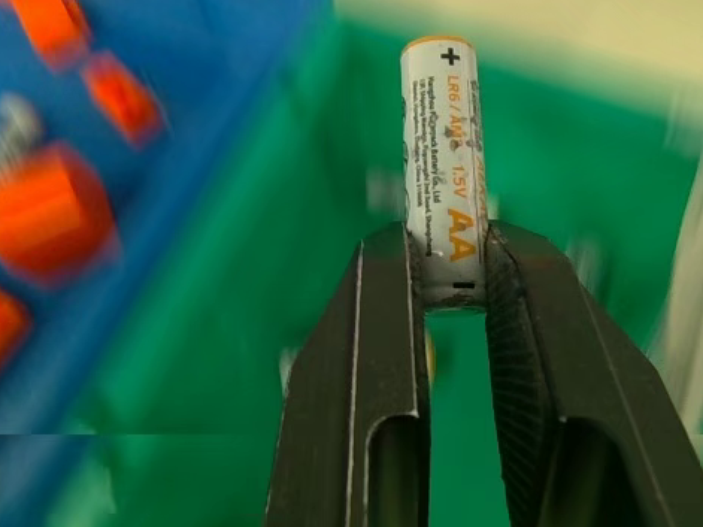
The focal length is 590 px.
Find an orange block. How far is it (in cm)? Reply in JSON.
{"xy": [45, 218], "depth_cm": 20.3}
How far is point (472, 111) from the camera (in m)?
0.10
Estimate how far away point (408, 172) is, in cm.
10.0
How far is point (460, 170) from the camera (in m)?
0.10
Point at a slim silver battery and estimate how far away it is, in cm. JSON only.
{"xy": [447, 196], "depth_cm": 9.4}
